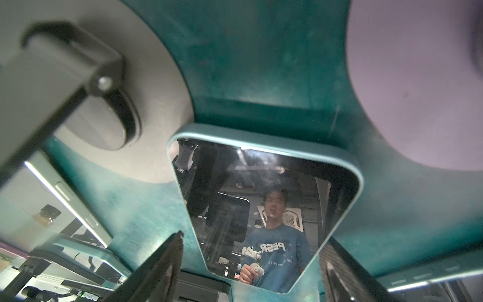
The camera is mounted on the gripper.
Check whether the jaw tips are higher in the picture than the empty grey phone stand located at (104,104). No.
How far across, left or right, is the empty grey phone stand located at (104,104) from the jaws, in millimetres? Left: 53 mm.
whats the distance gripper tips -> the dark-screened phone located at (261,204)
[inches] ~1.3 in.
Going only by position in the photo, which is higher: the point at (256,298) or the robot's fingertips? The robot's fingertips.
